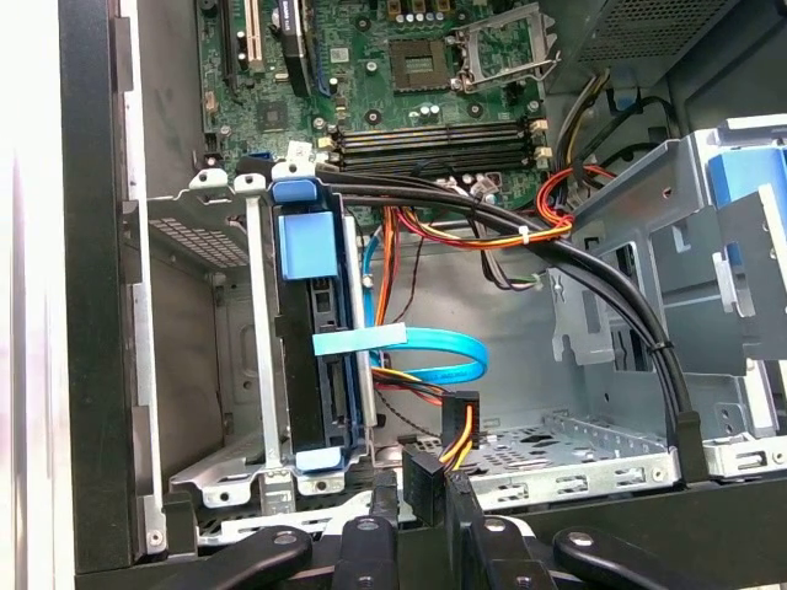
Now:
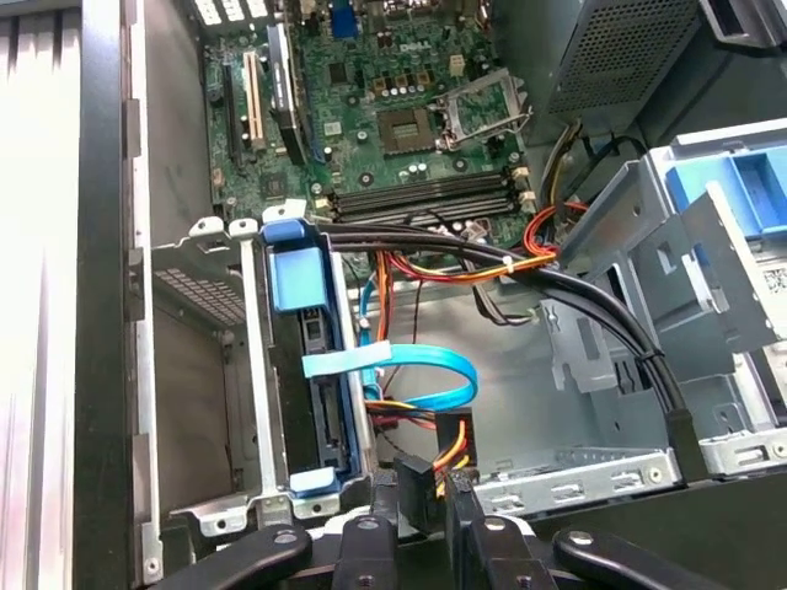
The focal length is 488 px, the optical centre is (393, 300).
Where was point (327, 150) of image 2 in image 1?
[333, 81]
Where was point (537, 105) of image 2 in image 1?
[567, 50]
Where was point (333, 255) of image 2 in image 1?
[346, 218]
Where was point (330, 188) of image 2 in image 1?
[334, 126]
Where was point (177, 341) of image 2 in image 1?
[169, 288]
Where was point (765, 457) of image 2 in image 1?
[763, 463]
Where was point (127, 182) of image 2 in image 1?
[118, 122]
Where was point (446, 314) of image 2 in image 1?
[448, 268]
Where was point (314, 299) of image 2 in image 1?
[325, 269]
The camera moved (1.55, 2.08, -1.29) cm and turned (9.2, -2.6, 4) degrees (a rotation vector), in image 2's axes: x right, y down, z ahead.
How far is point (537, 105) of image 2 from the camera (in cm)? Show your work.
Match in image 1: (567, 50)
Lens distortion: small
Without the rotation = (567, 50) rotated by (-9.2, 2.6, -4) degrees = (565, 128)
Parallax in x = 565 - 537 = 28 px
Pixels from centre = 565 - 393 = 172 px
Depth = (focal length · move right - pixels from centre · move ahead) / parallax = (488 · 1.55 - 172 · (-1.29)) / 28 = (756.4 - (-221.88)) / 28 = 978.28 / 28 = 34.9 cm
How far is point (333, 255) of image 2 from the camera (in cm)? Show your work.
Match in image 1: (346, 218)
Lens distortion: small
Without the rotation = (346, 218) rotated by (-9.2, 2.6, -4) degrees = (366, 300)
Parallax in y = 300 - 255 = 45 px
Pixels from centre = 300 - 300 = 0 px
Depth = (focal length · move down - pixels from centre · move ahead) / parallax = (488 · 2.08 - 0 · (-1.29)) / 45 = (1015.04 - 0) / 45 = 1015.04 / 45 = 22.6 cm
